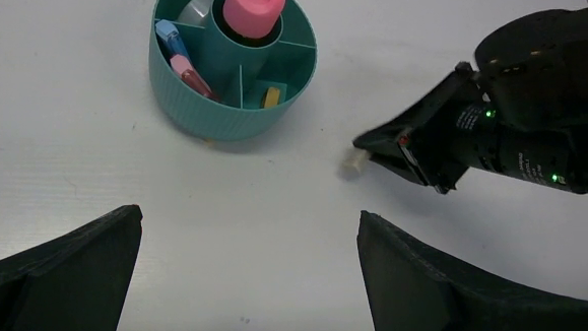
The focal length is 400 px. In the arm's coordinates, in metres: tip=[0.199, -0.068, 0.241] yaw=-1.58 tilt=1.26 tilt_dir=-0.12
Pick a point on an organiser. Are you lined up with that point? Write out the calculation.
Organiser: at (239, 72)
Going straight down, the gripper lands at: (170, 277)
Error right in the picture: about 0.031 m
Error up in the picture: about 0.160 m
Picture right, in the arm's axes = (cos(yaw), sin(yaw)) = (cos(-1.58), sin(-1.58)) = (-0.009, -1.000)
Picture up, in the arm's axes = (-sin(yaw), cos(yaw)) = (1.000, -0.009)
Move = error right * picture right + error up * picture up = 0.031 * (-0.009, -1.000) + 0.160 * (1.000, -0.009) = (0.160, -0.032) m
New position = tip + move = (0.199, -0.068) + (0.160, -0.032) = (0.359, -0.100) m
Distance to move = sqrt(0.160^2 + (-0.032)^2) = 0.163 m
Lined up (within 0.02 m)? 0.163 >= 0.02, so no
